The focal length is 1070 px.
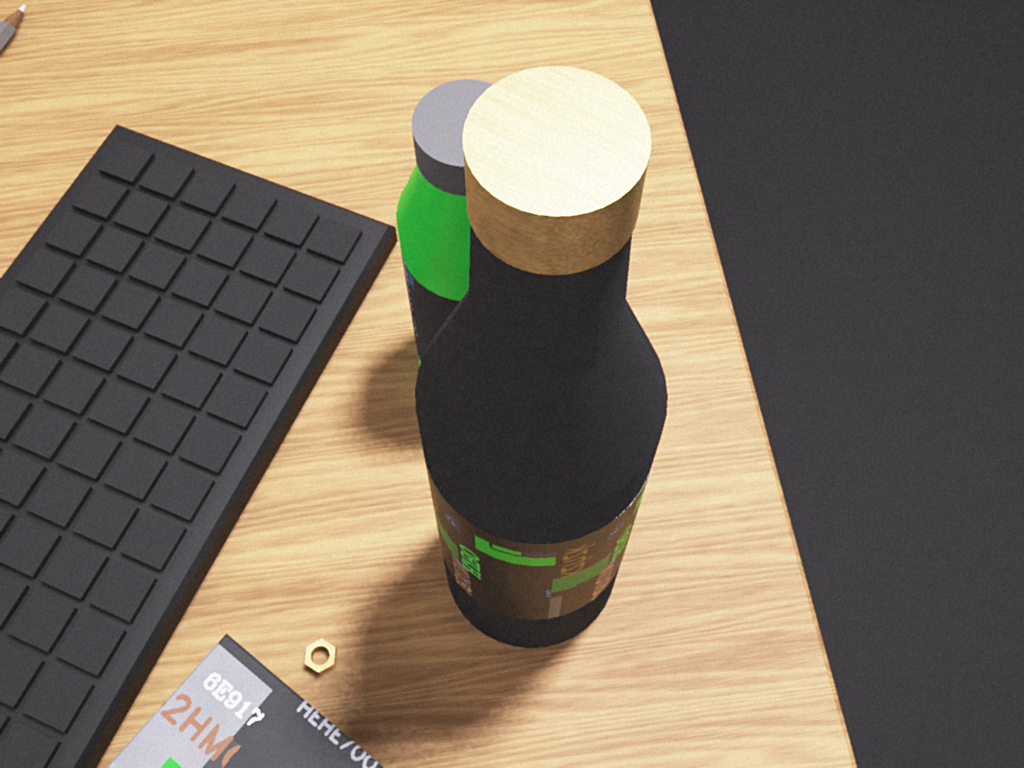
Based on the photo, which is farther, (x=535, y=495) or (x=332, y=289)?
(x=332, y=289)

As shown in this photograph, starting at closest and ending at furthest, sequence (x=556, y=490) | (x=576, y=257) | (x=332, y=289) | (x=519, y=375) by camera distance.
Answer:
1. (x=576, y=257)
2. (x=519, y=375)
3. (x=556, y=490)
4. (x=332, y=289)

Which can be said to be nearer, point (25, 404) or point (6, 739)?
point (6, 739)

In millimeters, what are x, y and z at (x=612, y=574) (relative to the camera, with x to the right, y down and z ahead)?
(31, 58, 327)

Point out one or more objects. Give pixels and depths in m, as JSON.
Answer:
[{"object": "bottle", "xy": [543, 361], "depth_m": 0.206}]

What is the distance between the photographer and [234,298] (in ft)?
1.332

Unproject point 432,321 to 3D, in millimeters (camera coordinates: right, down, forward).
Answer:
(-26, -20, 349)

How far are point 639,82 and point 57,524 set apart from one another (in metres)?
0.300

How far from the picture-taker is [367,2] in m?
0.496

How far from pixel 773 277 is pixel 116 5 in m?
0.976

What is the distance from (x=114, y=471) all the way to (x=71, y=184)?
0.132 m

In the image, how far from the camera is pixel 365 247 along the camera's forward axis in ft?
1.378

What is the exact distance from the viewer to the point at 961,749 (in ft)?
3.549

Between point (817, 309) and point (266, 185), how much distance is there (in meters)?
0.994

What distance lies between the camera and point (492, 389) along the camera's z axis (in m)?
0.219

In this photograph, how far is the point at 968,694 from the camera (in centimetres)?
110.6

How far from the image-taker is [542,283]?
0.183m

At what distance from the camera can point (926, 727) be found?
1091 millimetres
